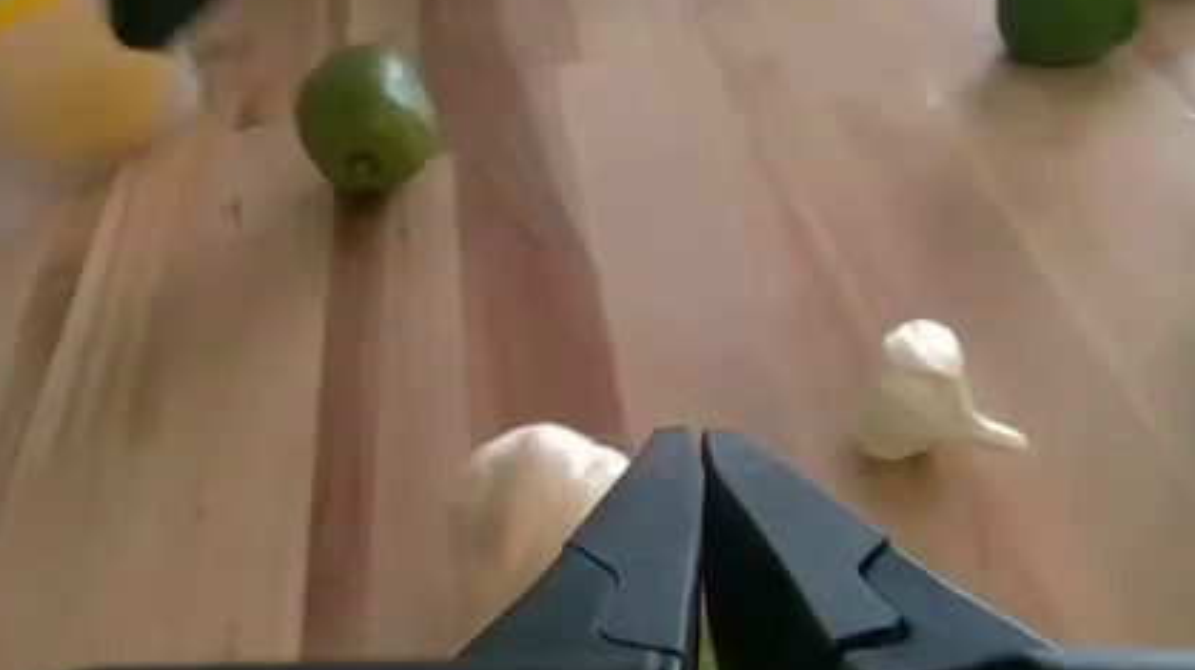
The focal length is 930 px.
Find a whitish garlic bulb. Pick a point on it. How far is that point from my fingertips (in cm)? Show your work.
Where the fingertips would meet: pixel (714, 467), depth ≈ 10.9 cm
Whitish garlic bulb: pixel (540, 474), depth ≈ 20.1 cm
Forward = object depth - fingertip depth = 20.1 - 10.9 = 9.2 cm
Right of the fingertips ≈ -2.9 cm
Down from the fingertips ≈ 1.7 cm
Distance = √(forward² + right² + down²) = √(9.2² + (-2.9)² + 1.7²) = 9.8 cm
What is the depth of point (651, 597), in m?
0.065
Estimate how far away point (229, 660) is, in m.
0.220
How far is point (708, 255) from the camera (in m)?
0.299
